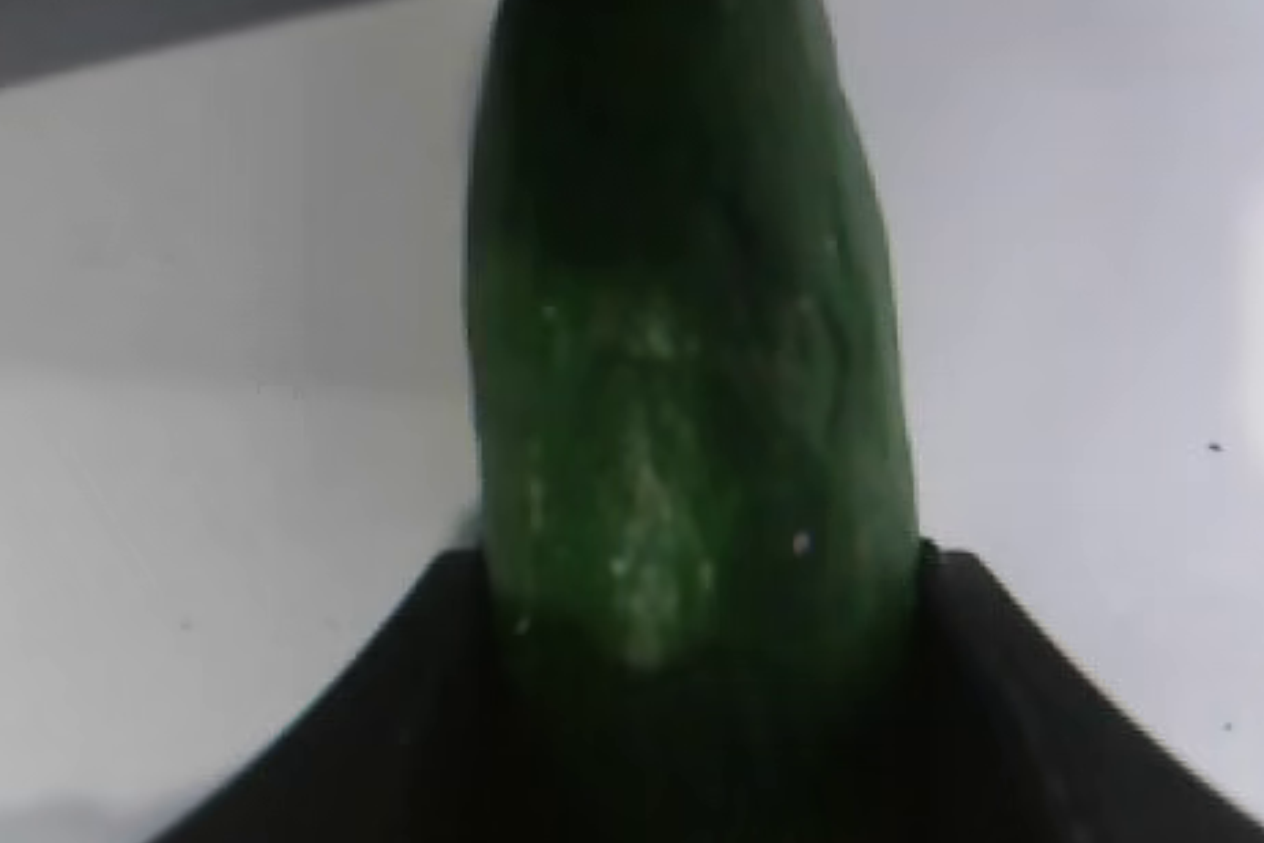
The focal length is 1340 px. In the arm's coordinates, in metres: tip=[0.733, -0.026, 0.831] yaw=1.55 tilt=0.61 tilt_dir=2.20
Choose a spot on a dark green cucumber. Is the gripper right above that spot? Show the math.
Dark green cucumber: at (682, 343)
Going straight down, the gripper lands at: (618, 587)
Error right in the image: about -0.017 m, after correcting for the viewing angle (in raw pixels, the point is right of the landing spot)
Error up in the image: about 0.028 m
Image right, in the arm's axes = (cos(yaw), sin(yaw)) = (cos(1.55), sin(1.55)) = (0.021, 1.000)
Image up, in the arm's axes = (-sin(yaw), cos(yaw)) = (-1.000, 0.021)
Move = error right * image right + error up * image up = -0.017 * (0.021, 1.000) + 0.028 * (-1.000, 0.021) = (-0.028, -0.016) m
Target = tip + move = (0.733, -0.026) + (-0.028, -0.016) = (0.705, -0.042) m
Length of the move = sqrt((-0.028)^2 + (-0.016)^2) = 0.032 m
Lined up (within 0.02 m)? 0.032 >= 0.02, so no
